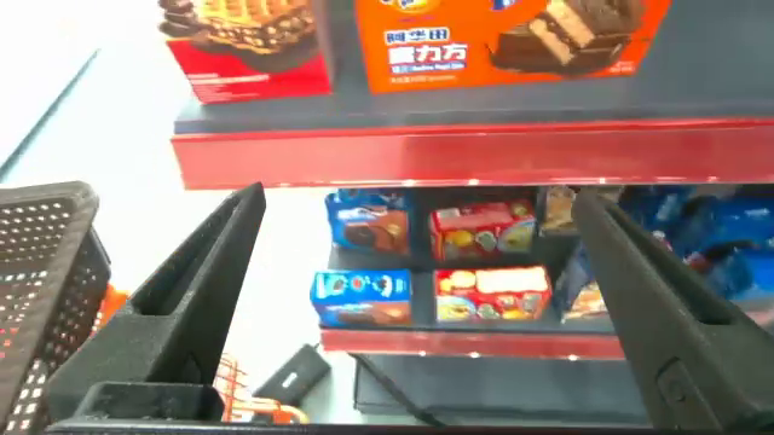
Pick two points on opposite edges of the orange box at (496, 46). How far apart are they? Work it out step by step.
Actual size ≈ 17.4 cm
Edges: (363, 46), (648, 46)
Size in pixels = 648 - 363 = 285 px
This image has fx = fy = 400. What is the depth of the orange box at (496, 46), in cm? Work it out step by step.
Depth = focal length * actual size / size in pixels = 400 * 17.4 / 285 = 24.4 cm
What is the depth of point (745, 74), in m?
0.252
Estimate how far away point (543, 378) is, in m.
0.910
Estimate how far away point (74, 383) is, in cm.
6.5
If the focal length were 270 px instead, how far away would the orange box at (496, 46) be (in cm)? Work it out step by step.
Depth = focal length * actual size / size in pixels = 270 * 17.4 / 285 = 16.5 cm
